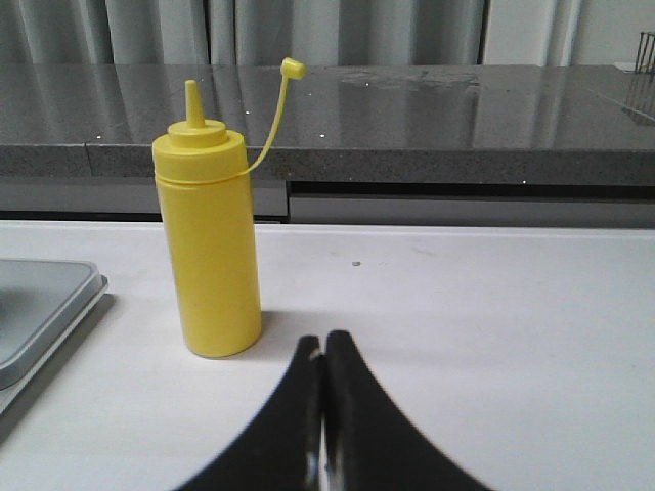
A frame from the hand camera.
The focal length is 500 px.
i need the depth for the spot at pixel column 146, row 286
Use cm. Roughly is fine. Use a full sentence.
The camera sees the spot at pixel column 146, row 286 at a depth of 48 cm.
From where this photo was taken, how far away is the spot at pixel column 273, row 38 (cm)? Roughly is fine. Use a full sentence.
The spot at pixel column 273, row 38 appears at a camera distance of 114 cm.
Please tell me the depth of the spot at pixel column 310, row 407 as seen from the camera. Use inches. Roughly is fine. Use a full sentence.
The spot at pixel column 310, row 407 sits 3 in from the camera.
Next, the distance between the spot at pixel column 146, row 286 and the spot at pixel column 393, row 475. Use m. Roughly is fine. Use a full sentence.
The direct distance between the spot at pixel column 146, row 286 and the spot at pixel column 393, row 475 works out to 0.46 m.
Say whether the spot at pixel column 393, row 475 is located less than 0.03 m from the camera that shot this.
No.
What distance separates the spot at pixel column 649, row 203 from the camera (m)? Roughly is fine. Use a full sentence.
Seen from the camera, the spot at pixel column 649, row 203 lies at a depth of 0.57 m.
